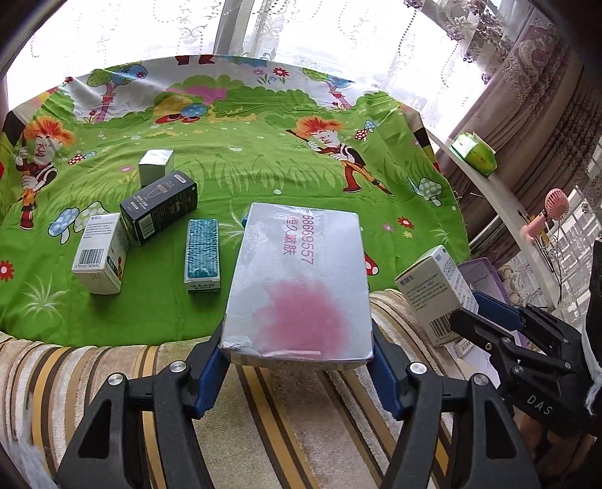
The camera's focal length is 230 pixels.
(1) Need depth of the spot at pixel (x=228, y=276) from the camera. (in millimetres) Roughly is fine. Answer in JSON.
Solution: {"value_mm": 219}
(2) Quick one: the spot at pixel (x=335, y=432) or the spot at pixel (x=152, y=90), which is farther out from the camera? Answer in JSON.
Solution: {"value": "spot at pixel (x=152, y=90)"}
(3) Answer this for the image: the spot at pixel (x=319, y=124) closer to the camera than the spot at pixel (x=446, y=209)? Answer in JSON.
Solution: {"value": false}
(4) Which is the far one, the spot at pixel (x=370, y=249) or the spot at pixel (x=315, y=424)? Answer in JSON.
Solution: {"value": "spot at pixel (x=370, y=249)"}
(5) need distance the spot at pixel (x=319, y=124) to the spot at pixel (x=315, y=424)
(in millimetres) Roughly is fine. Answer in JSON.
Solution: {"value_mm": 547}
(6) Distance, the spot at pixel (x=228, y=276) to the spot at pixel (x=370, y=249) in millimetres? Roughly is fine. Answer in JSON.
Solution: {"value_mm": 183}
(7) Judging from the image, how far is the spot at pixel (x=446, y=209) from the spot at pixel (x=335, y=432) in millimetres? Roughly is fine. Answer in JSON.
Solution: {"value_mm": 470}
